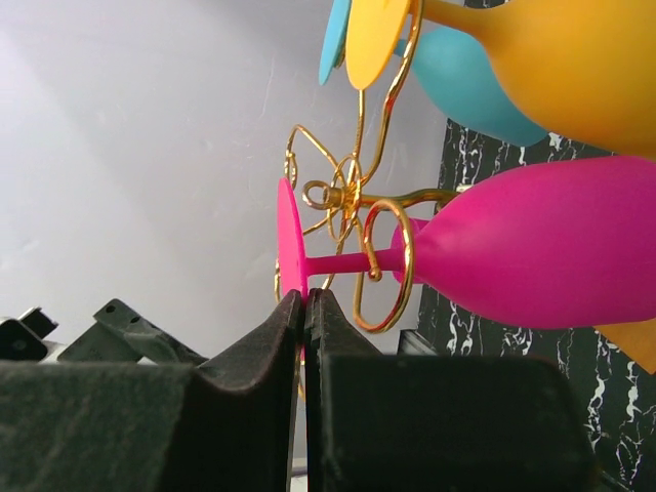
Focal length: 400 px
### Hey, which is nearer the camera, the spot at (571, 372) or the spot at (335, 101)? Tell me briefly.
The spot at (571, 372) is in front.

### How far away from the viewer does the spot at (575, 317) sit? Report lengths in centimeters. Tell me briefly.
Around 16.7 centimeters.

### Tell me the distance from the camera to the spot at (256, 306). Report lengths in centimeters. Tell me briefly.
About 72.9 centimeters.

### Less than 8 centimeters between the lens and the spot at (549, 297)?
No.

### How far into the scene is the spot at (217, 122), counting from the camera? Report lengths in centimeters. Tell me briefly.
Somewhere near 65.5 centimeters.

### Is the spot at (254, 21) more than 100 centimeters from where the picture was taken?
No.

